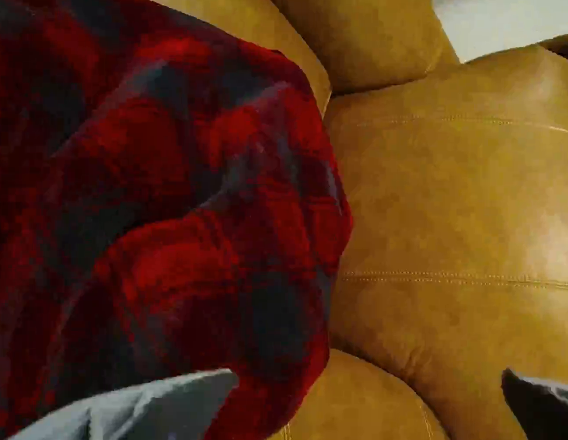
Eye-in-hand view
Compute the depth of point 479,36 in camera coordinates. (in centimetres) Approximately 215.3 centimetres
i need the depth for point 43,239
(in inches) Approximately 7.7 inches
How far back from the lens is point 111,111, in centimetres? Approximately 26.6 centimetres
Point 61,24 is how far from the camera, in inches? Approximately 11.8 inches
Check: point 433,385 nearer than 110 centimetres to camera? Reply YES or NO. YES
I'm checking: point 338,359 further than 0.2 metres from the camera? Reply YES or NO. YES
